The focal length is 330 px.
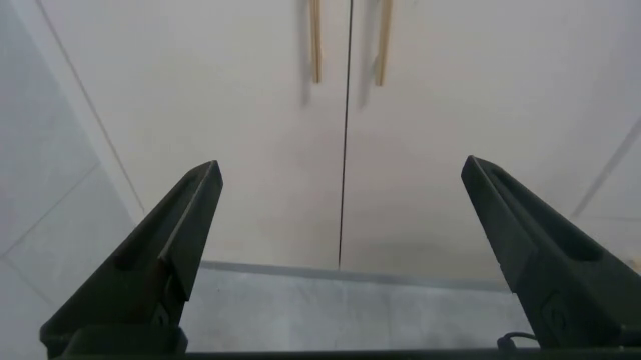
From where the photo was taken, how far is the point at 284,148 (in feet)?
1.665

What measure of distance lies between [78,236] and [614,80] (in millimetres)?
795

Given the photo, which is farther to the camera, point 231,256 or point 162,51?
point 231,256

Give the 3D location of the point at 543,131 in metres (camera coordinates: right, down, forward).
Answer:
(0.312, -0.074, 0.447)

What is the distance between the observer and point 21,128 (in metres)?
0.423

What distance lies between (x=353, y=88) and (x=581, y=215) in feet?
1.502

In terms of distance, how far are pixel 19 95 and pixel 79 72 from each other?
75mm

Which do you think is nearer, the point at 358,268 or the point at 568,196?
the point at 568,196

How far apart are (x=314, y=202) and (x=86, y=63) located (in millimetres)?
395

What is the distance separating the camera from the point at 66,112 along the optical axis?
0.486 metres

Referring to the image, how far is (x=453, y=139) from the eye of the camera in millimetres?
469

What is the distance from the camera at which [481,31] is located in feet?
1.219

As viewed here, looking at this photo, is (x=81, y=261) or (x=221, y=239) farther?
(x=221, y=239)

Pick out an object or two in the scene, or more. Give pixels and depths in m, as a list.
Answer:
- cabinet [452, 150]: 0.482 m

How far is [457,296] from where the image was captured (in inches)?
30.67

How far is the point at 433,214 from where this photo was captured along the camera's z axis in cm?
57.4

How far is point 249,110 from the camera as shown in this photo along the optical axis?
1.536ft

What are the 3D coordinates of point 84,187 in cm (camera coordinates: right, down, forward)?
(-38.6, 0.5, 53.1)
